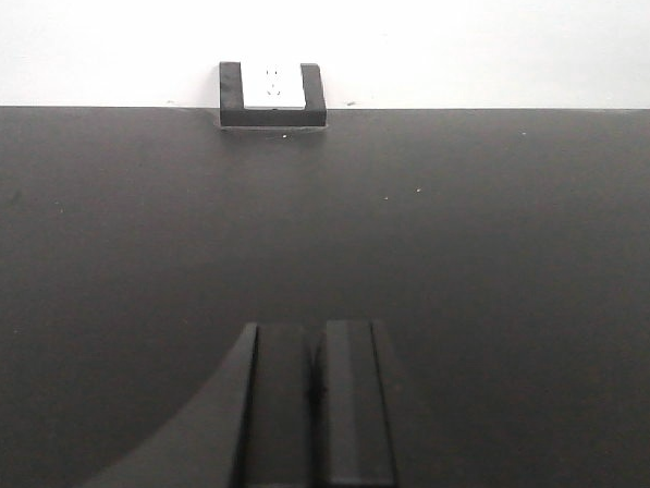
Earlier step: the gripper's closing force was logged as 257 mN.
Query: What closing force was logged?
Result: The logged closing force was 257 mN.
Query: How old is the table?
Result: Can't tell from the photo.
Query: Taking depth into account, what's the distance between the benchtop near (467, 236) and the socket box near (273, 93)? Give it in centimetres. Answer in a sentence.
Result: The benchtop near (467, 236) and the socket box near (273, 93) sit about 37.1 cm from each other.
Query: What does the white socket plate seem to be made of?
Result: It looks like it's made of plastic.
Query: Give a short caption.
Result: Gripper over an empty dark tabletop
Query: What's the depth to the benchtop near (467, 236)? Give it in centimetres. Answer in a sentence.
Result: The distance between the camera and the benchtop near (467, 236) comes out to 50.2 cm.
